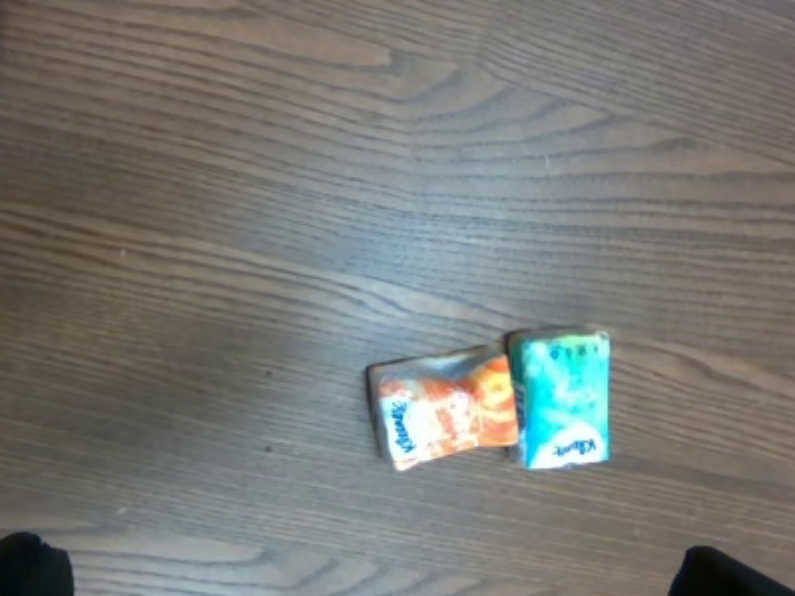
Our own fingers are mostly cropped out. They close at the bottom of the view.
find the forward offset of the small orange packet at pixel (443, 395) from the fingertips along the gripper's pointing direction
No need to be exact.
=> 224 millimetres
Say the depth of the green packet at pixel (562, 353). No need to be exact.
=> 349 millimetres
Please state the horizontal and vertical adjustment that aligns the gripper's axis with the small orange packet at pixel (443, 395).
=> right 42 millimetres and down 102 millimetres
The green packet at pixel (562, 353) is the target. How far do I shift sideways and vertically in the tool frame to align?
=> right 107 millimetres and down 86 millimetres
